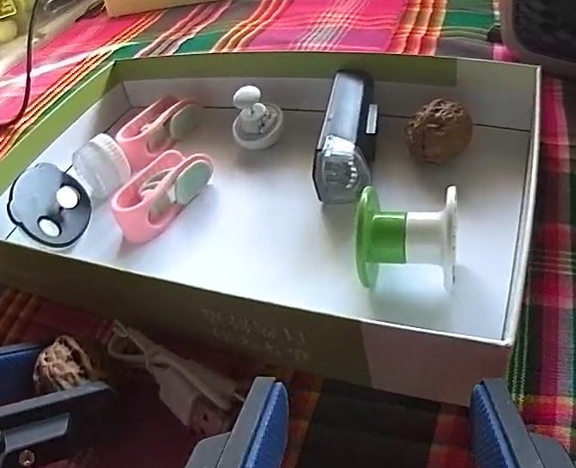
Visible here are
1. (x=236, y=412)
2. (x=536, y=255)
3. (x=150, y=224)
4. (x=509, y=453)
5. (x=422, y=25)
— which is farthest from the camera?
(x=422, y=25)

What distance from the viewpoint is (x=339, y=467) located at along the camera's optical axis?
0.137 m

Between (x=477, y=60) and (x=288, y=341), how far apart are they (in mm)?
148

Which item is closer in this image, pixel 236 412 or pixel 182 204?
pixel 236 412

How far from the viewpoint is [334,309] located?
175 millimetres

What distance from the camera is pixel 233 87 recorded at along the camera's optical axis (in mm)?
275

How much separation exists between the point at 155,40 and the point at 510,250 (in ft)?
1.144

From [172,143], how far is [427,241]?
0.530ft

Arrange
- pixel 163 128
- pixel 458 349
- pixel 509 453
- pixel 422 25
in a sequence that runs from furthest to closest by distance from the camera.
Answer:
pixel 422 25 > pixel 163 128 > pixel 458 349 > pixel 509 453

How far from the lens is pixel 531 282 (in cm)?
16.7

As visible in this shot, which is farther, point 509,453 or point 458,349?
point 458,349

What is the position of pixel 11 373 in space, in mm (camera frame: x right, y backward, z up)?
(-96, -158, -45)

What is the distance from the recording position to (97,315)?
19.1 centimetres

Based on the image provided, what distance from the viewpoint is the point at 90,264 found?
0.536ft

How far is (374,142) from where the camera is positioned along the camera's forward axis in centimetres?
21.5

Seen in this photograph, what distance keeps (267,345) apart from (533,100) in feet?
0.510

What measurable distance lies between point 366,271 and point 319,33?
0.785 feet

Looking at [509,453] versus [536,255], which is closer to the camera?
[509,453]

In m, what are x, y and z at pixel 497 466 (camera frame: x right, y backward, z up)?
(0.037, -0.085, -0.043)

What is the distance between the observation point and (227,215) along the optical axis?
0.221m

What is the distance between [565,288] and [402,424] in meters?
0.075

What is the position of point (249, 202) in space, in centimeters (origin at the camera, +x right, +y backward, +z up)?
(-1.7, -22.4, 1.3)

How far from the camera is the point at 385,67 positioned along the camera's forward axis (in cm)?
23.1
